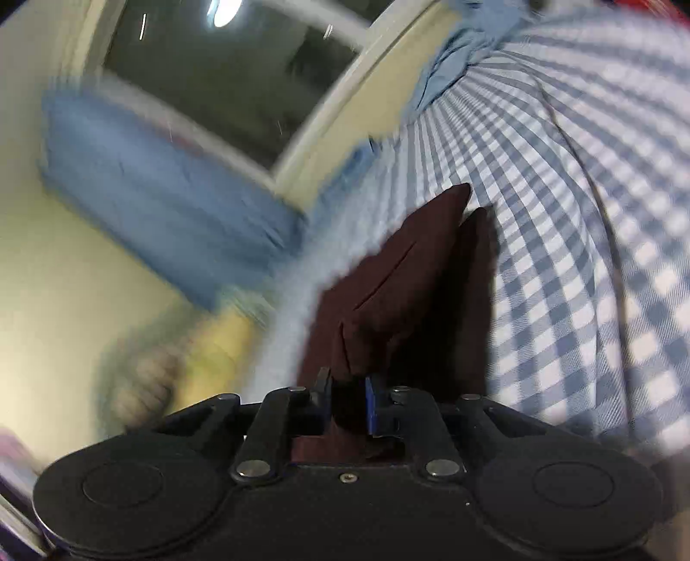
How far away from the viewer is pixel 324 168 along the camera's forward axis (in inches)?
52.62

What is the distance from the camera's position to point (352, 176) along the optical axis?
3.955 ft

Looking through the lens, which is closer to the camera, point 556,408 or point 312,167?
point 556,408

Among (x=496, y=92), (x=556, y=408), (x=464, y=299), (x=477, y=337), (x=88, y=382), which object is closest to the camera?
(x=556, y=408)

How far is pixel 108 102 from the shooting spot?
1.080 m

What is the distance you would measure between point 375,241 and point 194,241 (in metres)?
1.417

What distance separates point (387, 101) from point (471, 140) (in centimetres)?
83.8

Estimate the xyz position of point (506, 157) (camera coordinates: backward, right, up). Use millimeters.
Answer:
(-319, 183, 163)

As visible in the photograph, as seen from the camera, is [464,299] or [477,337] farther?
[464,299]

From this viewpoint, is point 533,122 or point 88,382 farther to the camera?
point 88,382

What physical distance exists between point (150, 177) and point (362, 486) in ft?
5.456

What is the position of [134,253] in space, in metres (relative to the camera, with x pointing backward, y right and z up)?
(-1.712, -1.366, 0.278)

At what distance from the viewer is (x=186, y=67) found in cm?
117.3

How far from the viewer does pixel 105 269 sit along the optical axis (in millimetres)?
1557

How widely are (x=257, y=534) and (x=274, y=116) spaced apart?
1.612 meters

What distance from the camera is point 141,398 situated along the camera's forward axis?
53.72 inches

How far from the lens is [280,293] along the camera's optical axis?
120.9 cm

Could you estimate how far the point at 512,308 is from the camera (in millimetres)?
204

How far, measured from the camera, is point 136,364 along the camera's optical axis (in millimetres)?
1454

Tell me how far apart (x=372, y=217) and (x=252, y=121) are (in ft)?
3.639

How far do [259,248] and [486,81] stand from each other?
1295 millimetres

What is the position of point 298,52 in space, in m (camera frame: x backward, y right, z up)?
(-1.106, -0.223, 1.075)

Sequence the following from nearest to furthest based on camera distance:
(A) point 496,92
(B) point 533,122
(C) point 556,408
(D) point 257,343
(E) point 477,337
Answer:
1. (C) point 556,408
2. (E) point 477,337
3. (B) point 533,122
4. (A) point 496,92
5. (D) point 257,343
